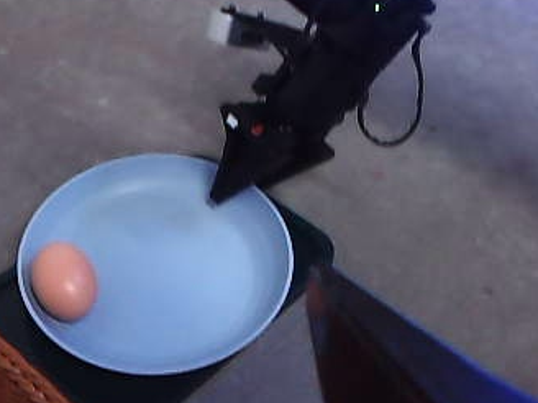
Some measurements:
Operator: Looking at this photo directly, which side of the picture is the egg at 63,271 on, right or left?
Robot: Left
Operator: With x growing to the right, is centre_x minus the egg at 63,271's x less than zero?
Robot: No
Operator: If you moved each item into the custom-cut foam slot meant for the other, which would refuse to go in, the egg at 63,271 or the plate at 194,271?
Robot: The plate
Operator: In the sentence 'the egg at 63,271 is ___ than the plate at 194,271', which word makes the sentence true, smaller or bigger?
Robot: Smaller
